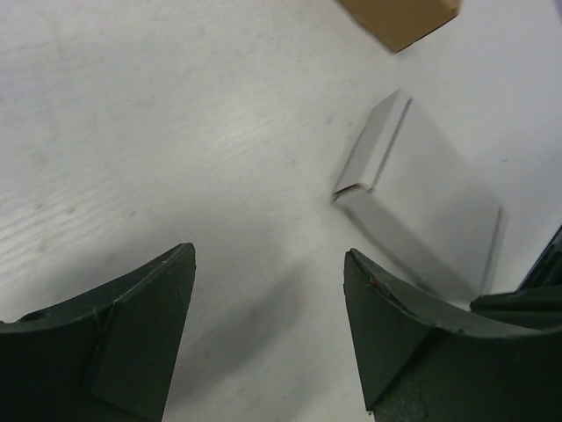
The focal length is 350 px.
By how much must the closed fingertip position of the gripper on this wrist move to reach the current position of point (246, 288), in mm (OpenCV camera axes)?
(-12, 20, 26)

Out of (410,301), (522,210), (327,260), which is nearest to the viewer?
(410,301)

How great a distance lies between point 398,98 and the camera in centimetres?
21.6

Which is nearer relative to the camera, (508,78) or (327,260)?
(327,260)

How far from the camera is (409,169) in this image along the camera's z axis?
0.666ft

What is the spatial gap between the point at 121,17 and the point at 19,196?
0.094 m

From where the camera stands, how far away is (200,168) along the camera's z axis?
17.2 cm

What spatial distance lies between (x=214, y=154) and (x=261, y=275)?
0.220 feet

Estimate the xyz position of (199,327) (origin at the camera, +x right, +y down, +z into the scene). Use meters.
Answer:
(-0.037, 0.053, 0.161)

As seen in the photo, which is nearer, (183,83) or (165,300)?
(165,300)

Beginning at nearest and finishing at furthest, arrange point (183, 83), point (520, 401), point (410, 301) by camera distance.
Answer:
point (520, 401) < point (410, 301) < point (183, 83)

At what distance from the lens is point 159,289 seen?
4.29 inches

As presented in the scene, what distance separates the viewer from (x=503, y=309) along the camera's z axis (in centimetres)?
19.2

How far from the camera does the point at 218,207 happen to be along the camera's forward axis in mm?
174

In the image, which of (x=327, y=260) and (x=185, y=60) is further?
(x=327, y=260)

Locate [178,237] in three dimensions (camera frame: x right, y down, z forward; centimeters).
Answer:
(-4.7, 1.1, 16.2)

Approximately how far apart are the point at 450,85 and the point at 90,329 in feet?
1.048

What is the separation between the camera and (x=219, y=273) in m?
0.170

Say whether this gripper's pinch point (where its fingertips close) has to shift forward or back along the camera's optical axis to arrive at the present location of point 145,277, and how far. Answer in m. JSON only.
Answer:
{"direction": "back", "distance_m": 0.045}

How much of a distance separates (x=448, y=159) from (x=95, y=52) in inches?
8.16

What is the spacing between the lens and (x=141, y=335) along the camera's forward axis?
3.78 inches

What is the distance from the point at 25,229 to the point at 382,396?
13.9cm

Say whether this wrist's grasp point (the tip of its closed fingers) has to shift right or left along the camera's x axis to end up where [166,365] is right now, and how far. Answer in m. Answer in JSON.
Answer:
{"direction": "left", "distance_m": 0.033}

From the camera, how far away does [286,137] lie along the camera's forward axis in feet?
0.657

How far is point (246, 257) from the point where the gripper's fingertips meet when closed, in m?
0.031

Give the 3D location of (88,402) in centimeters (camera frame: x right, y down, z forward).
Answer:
(-4.0, 3.9, 7.2)

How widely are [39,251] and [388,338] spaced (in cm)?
13.2
